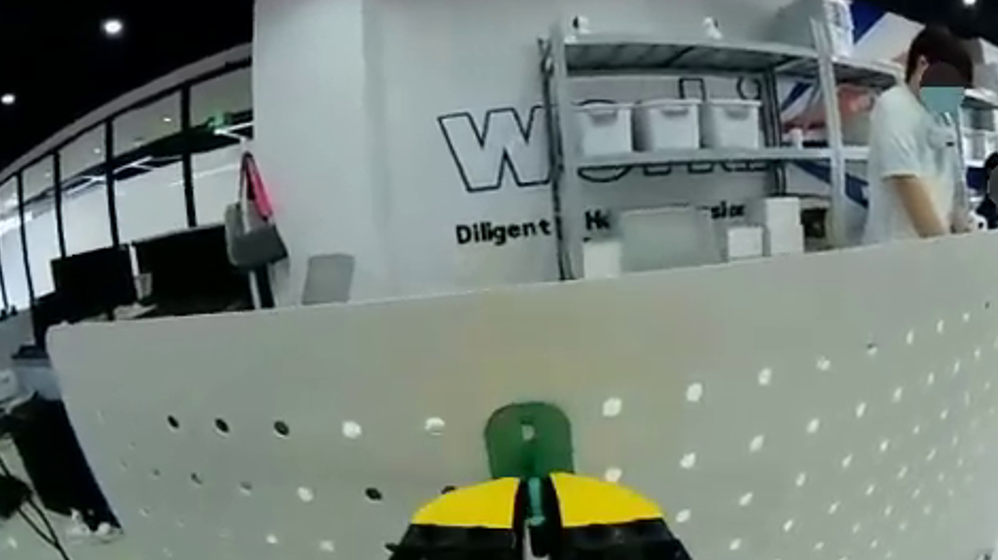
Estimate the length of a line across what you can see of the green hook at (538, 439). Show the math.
True span ≈ 2.5 cm
Edges: (484, 444), (571, 437)
Apparent span = sqrt((571 - 484)^2 + (444 - 437)^2) = 87 px
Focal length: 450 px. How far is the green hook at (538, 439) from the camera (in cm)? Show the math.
Depth = focal length * true span / apparent span = 450 * 2.5 / 87 = 12.9 cm
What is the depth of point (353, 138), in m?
2.155
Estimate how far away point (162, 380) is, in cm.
11.6
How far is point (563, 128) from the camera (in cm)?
184.4
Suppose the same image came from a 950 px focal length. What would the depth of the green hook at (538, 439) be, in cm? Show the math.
Depth = focal length * true span / apparent span = 950 * 2.5 / 87 = 27.3 cm
